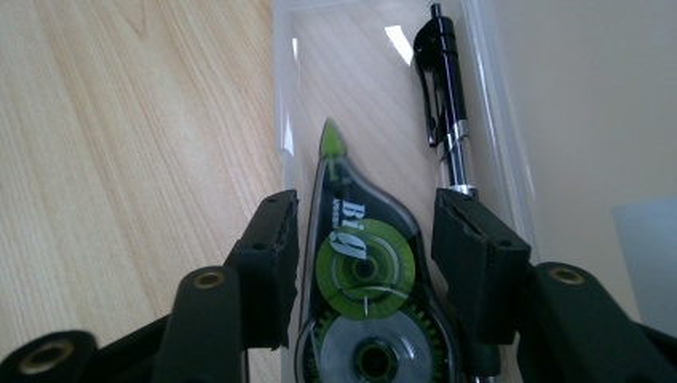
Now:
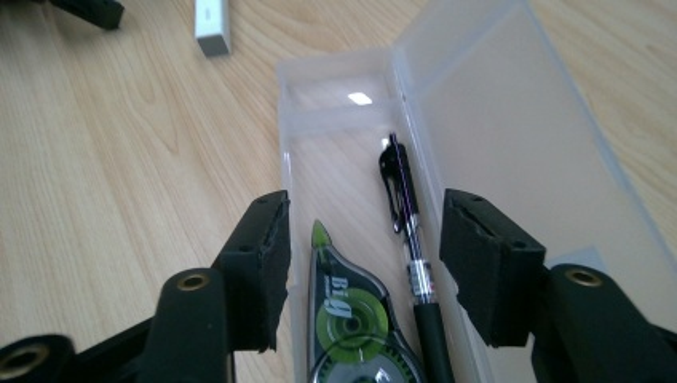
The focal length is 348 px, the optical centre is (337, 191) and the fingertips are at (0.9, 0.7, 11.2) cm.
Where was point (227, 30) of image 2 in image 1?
out of view
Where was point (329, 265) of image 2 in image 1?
[341, 185]
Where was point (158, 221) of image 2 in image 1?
[122, 123]
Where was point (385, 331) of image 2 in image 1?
[410, 282]
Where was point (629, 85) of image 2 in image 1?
out of view
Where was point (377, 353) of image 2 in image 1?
[396, 309]
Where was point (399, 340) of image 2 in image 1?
[430, 296]
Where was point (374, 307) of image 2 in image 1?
[398, 248]
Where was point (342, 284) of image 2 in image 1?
[357, 213]
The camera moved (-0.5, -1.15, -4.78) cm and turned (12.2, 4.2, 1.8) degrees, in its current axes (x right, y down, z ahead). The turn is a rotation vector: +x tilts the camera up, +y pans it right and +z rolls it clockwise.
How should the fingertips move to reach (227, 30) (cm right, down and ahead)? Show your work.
Match in image 1: out of view, so can't triangulate
Depth by eye ≈ 24.3 cm
Right of the camera = (x - centre x) * depth / focal length = (227 - 337) * 24.3 / 348 = -7.7 cm
Down from the camera = (y - centre y) * depth / focal length = (30 - 191) * 24.3 / 348 = -11.2 cm
From the fingertips = (right, down, depth) - fingertips = (-7.7, -11.2, 24.3) - (0.9, 0.7, 11.2) = (-8.6, -11.9, 13.1) cm
Would the fingertips close on that exact spot? no
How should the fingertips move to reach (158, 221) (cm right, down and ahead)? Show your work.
Match in image 1: (122, 123)
Lens distortion: small
Corrected for the turn = (122, 123) rotated by (-12.2, -4.2, -1.8) degrees = (88, 204)
Shift in x = 88 - 158 = -70 px
Pixels from centre = 88 - 337 = -249 px
Depth = (focal length * move right - pixels from centre * move ahead) / shift = (348 * (-0.5) - (-249) * (-4.78)) / (-70) = (-174 - 1190.22) / (-70) = -1364.22 / (-70) = 19.5 cm
Right of the camera = (x - centre x) * depth / focal length = (158 - 337) * 19.5 / 348 = -10.0 cm
Down from the camera = (y - centre y) * depth / focal length = (221 - 191) * 19.5 / 348 = 1.7 cm
From the fingertips = (right, down, depth) - fingertips = (-10.0, 1.7, 19.5) - (0.9, 0.7, 11.2) = (-10.9, 1.0, 8.3) cm
Would the fingertips close on that exact spot? no
